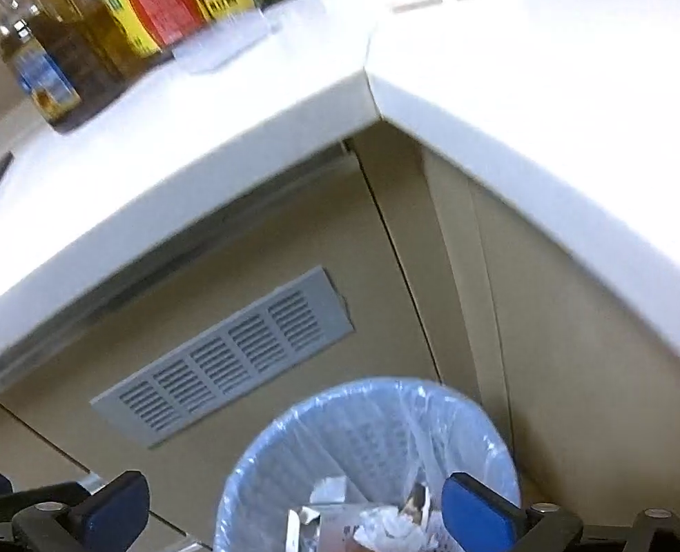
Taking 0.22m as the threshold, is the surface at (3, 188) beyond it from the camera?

yes

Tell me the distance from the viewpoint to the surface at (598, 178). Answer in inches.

About 6.5in.

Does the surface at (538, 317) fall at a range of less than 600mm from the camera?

yes

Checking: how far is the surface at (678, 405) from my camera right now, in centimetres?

Maybe 18.2cm.

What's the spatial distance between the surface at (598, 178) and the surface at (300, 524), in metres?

Straight line: 0.386m.

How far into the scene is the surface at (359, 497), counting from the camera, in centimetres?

The depth is 49.4cm.

